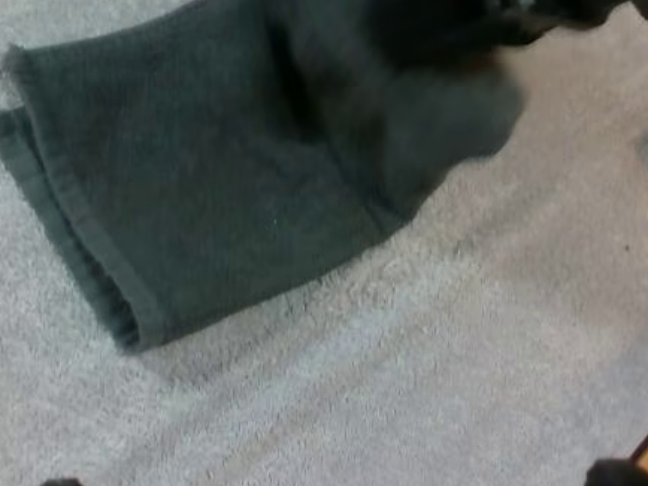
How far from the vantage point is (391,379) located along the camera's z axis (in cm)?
45.8

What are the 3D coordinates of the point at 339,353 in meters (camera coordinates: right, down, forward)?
(0.008, 0.055, 0.450)

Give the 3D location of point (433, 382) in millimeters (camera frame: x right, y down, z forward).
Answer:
(56, 72, 468)

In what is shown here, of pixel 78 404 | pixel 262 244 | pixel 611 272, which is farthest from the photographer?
pixel 611 272

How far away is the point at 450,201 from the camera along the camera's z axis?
515mm

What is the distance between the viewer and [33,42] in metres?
0.44

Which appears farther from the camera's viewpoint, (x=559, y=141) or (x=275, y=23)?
(x=559, y=141)

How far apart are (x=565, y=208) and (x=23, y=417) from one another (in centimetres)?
33.5

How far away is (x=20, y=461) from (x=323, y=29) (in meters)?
0.23

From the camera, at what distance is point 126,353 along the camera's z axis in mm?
403

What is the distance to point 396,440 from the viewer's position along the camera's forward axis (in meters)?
0.45

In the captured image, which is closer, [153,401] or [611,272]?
[153,401]

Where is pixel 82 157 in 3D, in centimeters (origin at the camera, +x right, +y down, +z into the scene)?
(-11.3, -4.0, 42.4)

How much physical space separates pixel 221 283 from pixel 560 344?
0.663 feet

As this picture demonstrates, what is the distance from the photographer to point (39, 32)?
1.448 feet

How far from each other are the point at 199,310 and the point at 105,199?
0.07m

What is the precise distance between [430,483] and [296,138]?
188 mm

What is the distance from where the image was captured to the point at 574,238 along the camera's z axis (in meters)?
0.55

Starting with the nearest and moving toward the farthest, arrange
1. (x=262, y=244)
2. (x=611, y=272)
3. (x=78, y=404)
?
(x=78, y=404) < (x=262, y=244) < (x=611, y=272)

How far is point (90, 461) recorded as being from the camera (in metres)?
0.38

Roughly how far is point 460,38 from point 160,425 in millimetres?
208

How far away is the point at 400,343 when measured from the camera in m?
0.47

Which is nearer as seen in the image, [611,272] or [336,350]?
[336,350]
